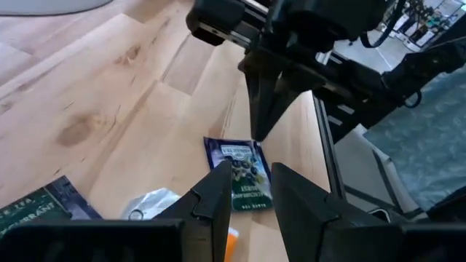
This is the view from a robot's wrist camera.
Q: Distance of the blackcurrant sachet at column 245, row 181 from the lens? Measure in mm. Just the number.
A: 215
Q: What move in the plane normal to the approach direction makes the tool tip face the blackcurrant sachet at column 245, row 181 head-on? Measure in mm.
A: left: 1, down: 60
